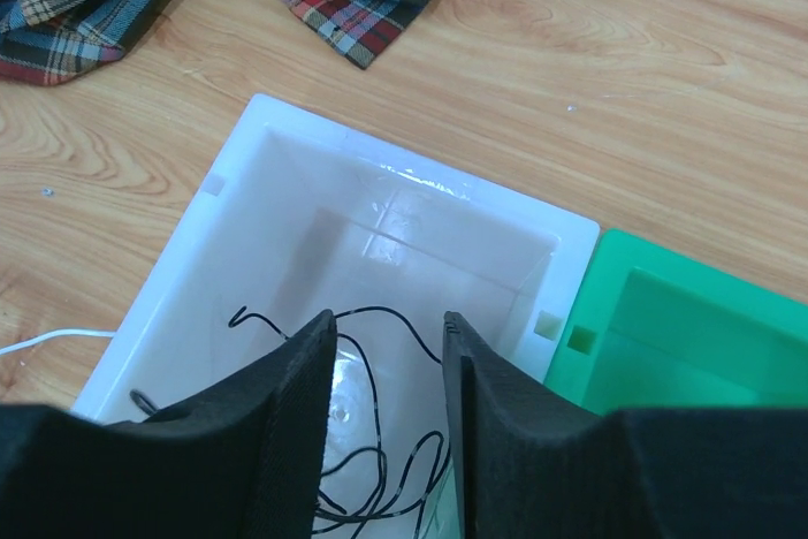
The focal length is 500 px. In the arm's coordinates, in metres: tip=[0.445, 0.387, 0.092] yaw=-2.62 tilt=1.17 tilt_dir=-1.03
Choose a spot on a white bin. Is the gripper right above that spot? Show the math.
White bin: at (332, 222)
Spot straight below the gripper: (407, 351)
Gap right in the picture ~ -0.033 m
Gap up in the picture ~ 0.058 m
Picture right, in the arm's axes = (cos(yaw), sin(yaw)) = (cos(-2.62), sin(-2.62)) = (-0.867, -0.498)
Picture up, in the arm's axes = (-sin(yaw), cos(yaw)) = (0.498, -0.867)
Move = gap right * picture right + gap up * picture up = -0.033 * (-0.867, -0.498) + 0.058 * (0.498, -0.867) = (0.057, -0.034) m
Goal = tip + move = (0.445, 0.387) + (0.057, -0.034) = (0.502, 0.353) m
Length of the move = sqrt(0.057**2 + (-0.034)**2) = 0.066 m
Lined up (within 0.02 m)? 0.066 >= 0.02, so no
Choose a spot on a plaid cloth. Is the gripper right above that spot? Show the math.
Plaid cloth: at (33, 35)
Spot straight below the gripper: (407, 351)
Gap right in the picture ~ -0.189 m
Gap up in the picture ~ 0.158 m
Picture right, in the arm's axes = (cos(yaw), sin(yaw)) = (cos(-2.62), sin(-2.62)) = (-0.867, -0.498)
Picture up, in the arm's axes = (-sin(yaw), cos(yaw)) = (0.498, -0.867)
Move = gap right * picture right + gap up * picture up = -0.189 * (-0.867, -0.498) + 0.158 * (0.498, -0.867) = (0.243, -0.043) m
Goal = tip + move = (0.445, 0.387) + (0.243, -0.043) = (0.688, 0.344) m
Length of the move = sqrt(0.243**2 + (-0.043)**2) = 0.247 m
Lined up (within 0.02 m)? 0.247 >= 0.02, so no
